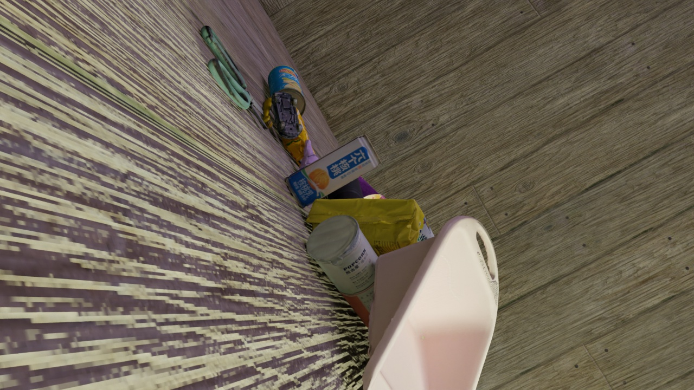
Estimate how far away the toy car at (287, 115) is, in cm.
85.3
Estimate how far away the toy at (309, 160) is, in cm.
88.6
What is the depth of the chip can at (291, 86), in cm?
106.7
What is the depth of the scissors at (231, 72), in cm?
71.6
